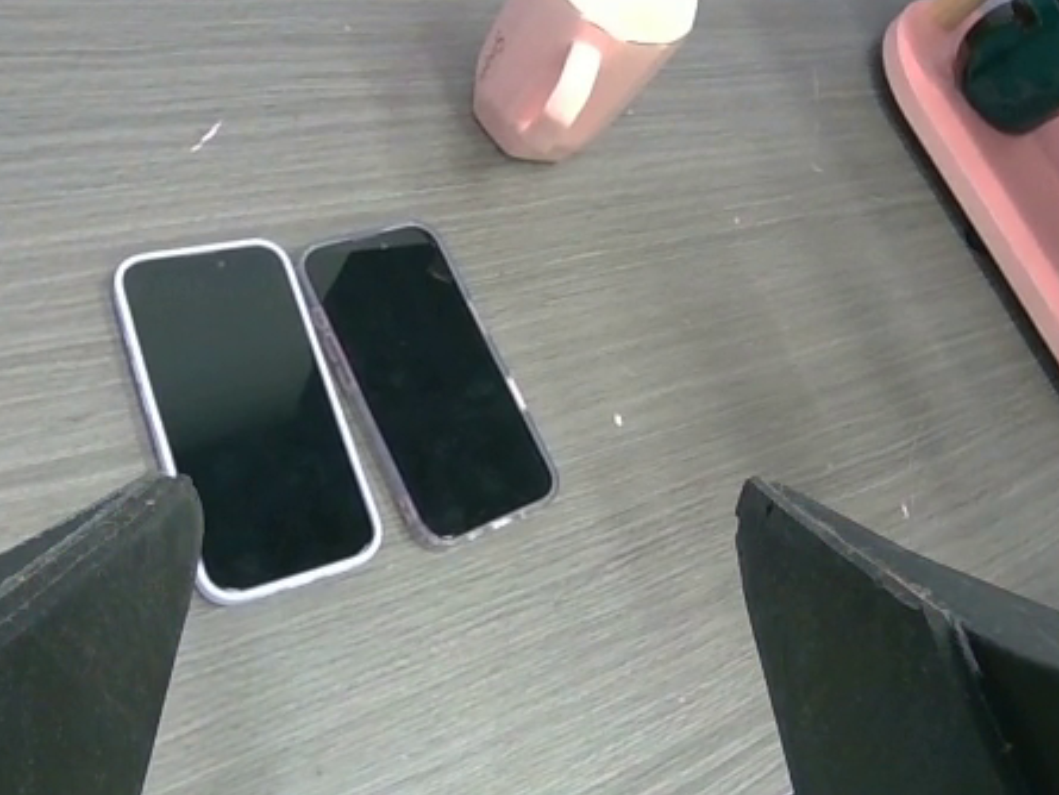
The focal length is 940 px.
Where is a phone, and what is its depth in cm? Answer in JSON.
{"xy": [243, 417], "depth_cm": 37.5}
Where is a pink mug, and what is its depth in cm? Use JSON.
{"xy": [598, 8], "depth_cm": 41.0}
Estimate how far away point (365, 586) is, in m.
0.38
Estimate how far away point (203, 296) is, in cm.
38.9
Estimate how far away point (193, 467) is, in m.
0.36
